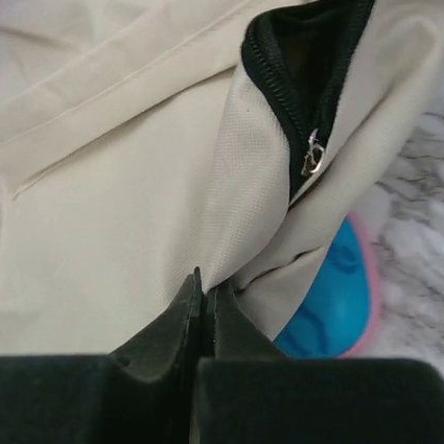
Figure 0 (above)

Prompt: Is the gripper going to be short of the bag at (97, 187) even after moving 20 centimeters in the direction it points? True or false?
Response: false

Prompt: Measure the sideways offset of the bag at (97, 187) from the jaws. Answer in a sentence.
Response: The sideways correction needed to align the end effector with the bag at (97, 187) is 7.7 centimeters to the left.

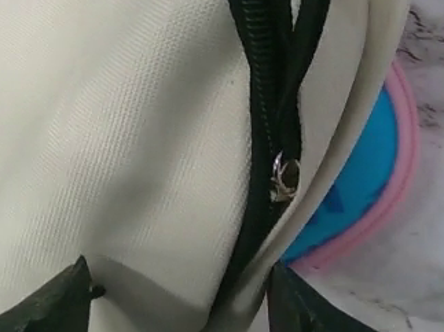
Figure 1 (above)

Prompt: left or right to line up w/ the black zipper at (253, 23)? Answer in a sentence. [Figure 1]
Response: Compared with the jaws, the black zipper at (253, 23) is off to the right.

